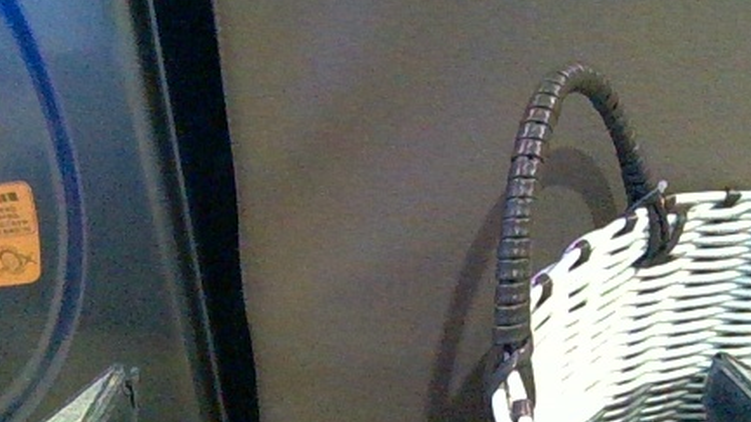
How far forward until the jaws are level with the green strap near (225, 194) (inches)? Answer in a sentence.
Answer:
I don't see the green strap anywhere in the frame.
Locate the white woven basket with one point.
Answer:
(696, 318)
